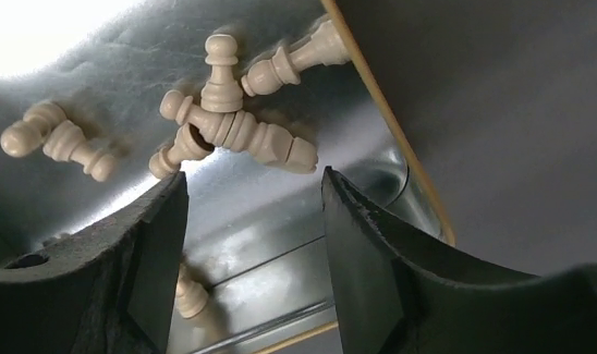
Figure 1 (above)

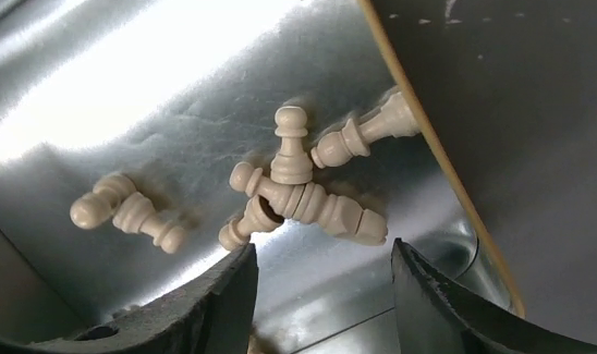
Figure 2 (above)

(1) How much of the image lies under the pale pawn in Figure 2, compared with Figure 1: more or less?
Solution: less
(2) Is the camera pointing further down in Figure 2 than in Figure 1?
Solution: no
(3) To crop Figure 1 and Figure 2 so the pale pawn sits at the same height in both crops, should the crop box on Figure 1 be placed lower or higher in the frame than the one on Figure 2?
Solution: higher
